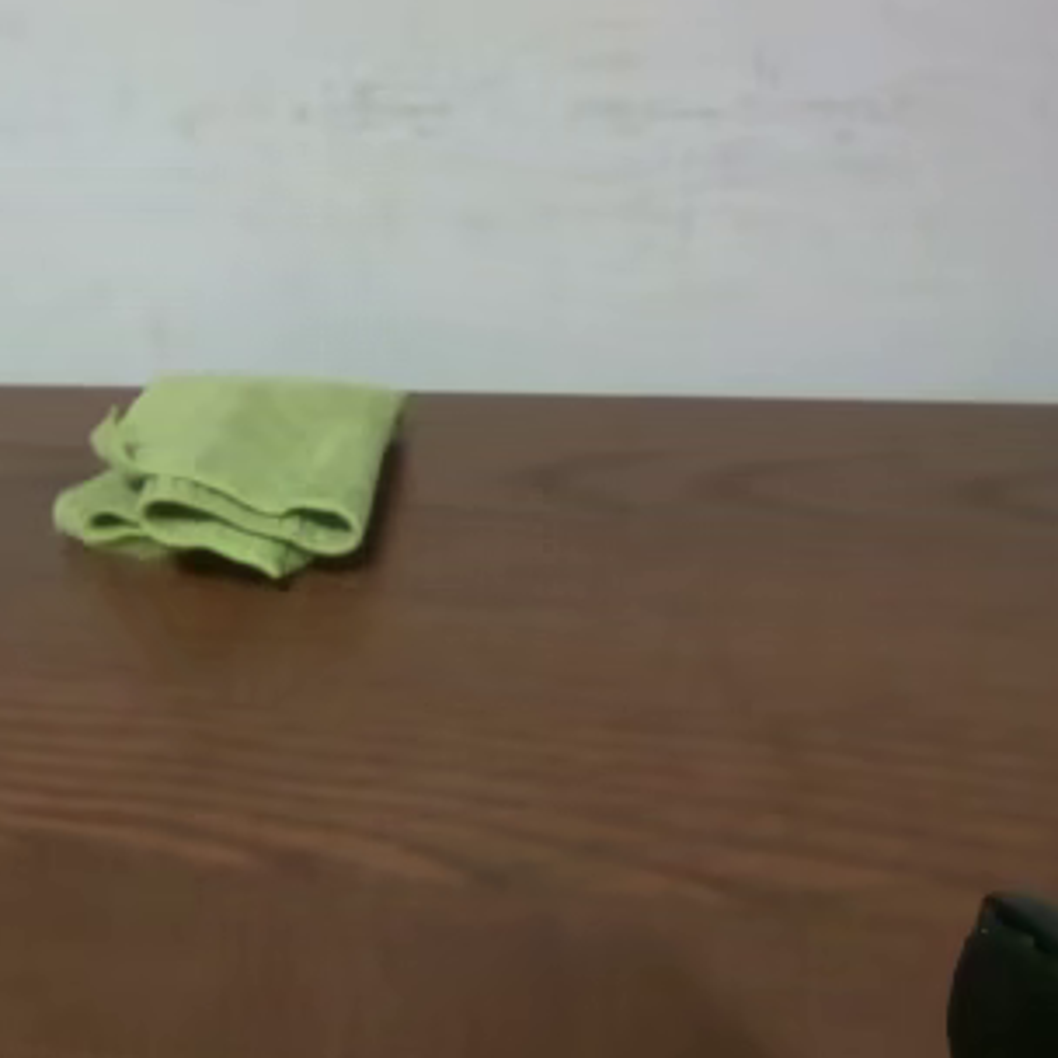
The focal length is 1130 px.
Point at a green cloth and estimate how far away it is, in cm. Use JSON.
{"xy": [245, 457], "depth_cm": 48.2}
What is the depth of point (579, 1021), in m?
0.284
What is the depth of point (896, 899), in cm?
31.2
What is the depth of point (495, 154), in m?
0.593
